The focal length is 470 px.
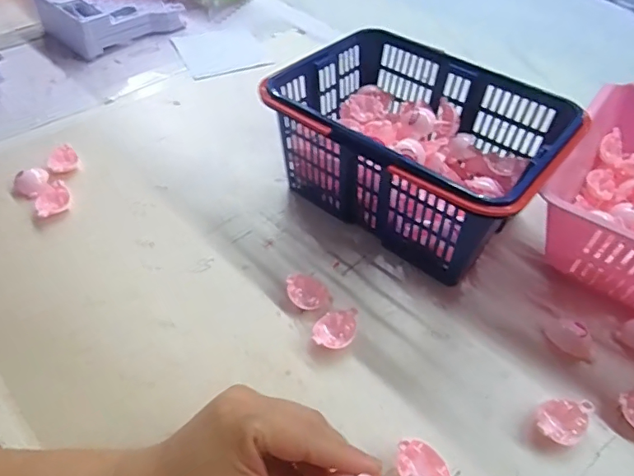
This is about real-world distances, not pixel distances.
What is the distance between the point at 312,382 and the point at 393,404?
5.9 centimetres

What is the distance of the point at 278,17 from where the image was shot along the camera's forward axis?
2.439 ft

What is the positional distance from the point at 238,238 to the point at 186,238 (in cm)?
4.7

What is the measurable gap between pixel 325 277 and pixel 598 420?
0.222 meters

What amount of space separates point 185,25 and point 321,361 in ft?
1.893

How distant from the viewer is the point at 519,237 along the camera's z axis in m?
0.442

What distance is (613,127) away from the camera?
0.456 metres

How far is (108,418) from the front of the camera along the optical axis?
325mm

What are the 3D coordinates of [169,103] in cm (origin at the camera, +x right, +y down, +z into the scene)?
(-17.9, -16.3, 57.4)

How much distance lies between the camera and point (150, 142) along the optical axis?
0.517 m

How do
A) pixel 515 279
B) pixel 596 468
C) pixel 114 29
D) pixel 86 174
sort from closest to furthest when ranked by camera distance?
pixel 596 468 → pixel 515 279 → pixel 86 174 → pixel 114 29

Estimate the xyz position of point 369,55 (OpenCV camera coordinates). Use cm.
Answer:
(5.3, -18.4, 48.0)

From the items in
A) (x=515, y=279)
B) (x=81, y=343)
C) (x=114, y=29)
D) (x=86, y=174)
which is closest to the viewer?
(x=81, y=343)

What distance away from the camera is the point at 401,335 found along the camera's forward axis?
370 millimetres

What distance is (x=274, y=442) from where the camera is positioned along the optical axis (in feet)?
0.758

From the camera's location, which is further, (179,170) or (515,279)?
(179,170)

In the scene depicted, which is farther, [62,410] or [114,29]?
[114,29]

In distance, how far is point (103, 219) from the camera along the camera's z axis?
439mm

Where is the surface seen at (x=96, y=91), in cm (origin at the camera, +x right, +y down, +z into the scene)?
(-27.1, -18.0, 58.5)

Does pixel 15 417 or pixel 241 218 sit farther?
pixel 241 218

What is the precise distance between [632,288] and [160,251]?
383mm

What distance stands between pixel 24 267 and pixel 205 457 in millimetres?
275

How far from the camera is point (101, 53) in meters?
0.639
